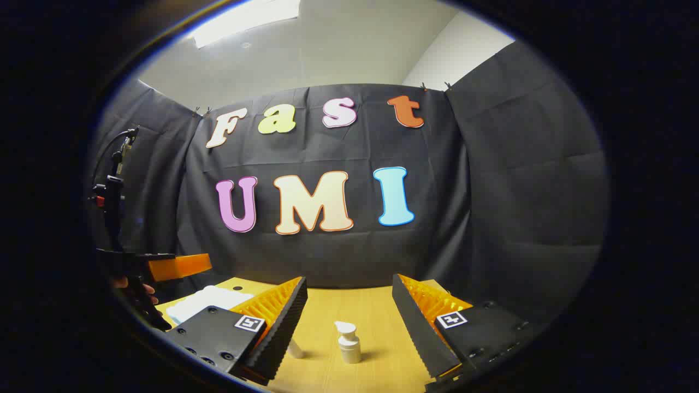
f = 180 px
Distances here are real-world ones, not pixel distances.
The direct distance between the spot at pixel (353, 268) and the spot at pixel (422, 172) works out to 0.646 metres.
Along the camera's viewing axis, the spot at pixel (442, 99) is 0.879 metres out.
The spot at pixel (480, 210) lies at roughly 0.731 metres from the camera.
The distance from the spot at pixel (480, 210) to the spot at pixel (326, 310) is 0.912 metres.
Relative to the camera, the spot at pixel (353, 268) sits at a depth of 0.795 metres.
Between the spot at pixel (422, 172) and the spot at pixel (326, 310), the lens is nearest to the spot at pixel (326, 310).
